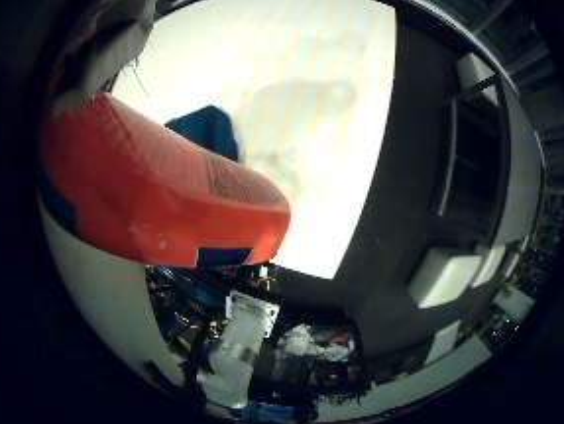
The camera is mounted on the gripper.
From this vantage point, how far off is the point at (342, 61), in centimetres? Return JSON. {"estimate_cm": 22.4}
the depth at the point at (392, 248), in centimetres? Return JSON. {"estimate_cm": 101.7}
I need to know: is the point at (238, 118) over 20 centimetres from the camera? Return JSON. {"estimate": true}
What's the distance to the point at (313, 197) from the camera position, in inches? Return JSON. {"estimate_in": 13.5}
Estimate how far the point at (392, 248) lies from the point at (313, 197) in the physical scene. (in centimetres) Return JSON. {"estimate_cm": 108.1}
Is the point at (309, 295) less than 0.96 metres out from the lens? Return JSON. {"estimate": false}
